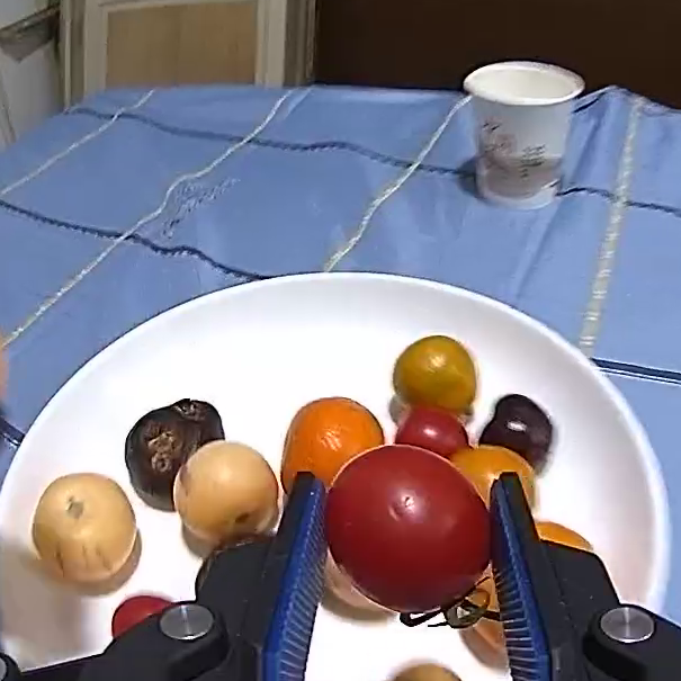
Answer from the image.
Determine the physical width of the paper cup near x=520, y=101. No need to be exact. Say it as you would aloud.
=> Two inches
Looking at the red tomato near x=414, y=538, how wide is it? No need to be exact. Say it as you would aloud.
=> One inch
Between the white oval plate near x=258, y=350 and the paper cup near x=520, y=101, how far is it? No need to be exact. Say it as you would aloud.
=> Eight inches
